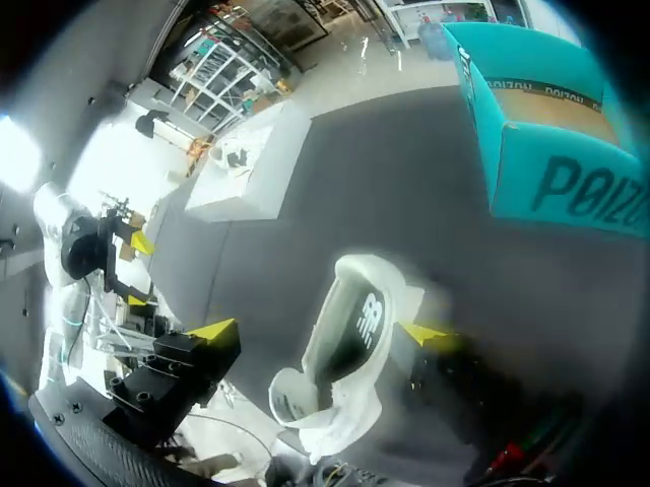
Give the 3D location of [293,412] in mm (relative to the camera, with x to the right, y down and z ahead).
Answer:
(-23, 149, 149)

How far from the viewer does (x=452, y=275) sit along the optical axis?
22.3 cm

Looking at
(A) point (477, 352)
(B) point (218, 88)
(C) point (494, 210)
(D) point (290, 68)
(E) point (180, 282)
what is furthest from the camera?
(B) point (218, 88)

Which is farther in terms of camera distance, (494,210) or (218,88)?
(218,88)

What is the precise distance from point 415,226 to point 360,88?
2201 millimetres

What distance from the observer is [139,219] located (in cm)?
289.7

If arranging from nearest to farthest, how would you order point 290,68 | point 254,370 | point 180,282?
point 254,370 < point 180,282 < point 290,68

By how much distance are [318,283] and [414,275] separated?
0.151 m

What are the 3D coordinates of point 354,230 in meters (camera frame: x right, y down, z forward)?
(0.056, -0.024, 0.326)

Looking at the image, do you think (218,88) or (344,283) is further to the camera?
(218,88)

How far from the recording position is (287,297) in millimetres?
365

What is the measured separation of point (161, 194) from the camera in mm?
3464

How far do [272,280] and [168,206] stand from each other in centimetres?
148.2

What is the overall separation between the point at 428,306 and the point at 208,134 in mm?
5365

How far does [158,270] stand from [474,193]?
141.0 cm

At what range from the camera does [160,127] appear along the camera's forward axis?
3122mm

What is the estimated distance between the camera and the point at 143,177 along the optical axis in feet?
10.026

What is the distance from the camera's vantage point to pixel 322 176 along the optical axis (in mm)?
405

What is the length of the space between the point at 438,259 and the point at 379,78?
227.6cm

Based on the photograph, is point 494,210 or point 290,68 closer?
point 494,210

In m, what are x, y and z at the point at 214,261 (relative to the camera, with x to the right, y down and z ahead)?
(-0.297, 0.043, 0.564)

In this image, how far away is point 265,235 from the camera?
0.452m

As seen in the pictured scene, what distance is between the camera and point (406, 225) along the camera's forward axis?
0.913 ft
